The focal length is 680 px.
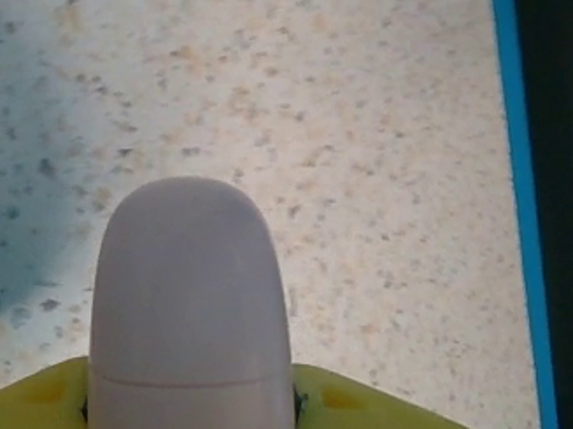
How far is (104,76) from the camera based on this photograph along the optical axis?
0.129m

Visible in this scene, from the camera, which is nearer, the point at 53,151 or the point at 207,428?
the point at 207,428

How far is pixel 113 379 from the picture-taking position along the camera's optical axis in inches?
2.72

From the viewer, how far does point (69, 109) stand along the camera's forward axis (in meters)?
0.122

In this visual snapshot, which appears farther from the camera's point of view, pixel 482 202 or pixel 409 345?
pixel 482 202

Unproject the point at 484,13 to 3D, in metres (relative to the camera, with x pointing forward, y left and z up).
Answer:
(0.321, -0.090, 0.093)

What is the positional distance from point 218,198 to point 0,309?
0.179 feet

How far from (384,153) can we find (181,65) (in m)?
0.103

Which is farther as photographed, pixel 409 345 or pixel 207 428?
pixel 409 345

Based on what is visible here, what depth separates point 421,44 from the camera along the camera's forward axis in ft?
0.850

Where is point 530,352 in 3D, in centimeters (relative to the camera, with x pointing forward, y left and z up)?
(37.2, -12.1, -6.9)

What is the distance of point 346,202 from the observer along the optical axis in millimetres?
211

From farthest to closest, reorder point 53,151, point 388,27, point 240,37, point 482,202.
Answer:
point 482,202 → point 388,27 → point 240,37 → point 53,151

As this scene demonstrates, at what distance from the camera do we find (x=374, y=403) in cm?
8.3

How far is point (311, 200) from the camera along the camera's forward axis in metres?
0.194

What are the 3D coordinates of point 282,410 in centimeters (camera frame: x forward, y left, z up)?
(7.4, 0.1, -2.0)

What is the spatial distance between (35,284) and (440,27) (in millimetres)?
209

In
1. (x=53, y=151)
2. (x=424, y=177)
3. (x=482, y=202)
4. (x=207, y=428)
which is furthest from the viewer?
(x=482, y=202)

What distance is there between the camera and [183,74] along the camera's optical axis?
148mm

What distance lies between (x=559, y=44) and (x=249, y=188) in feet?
0.918

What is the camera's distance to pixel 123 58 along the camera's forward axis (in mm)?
133

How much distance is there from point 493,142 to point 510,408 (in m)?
0.125
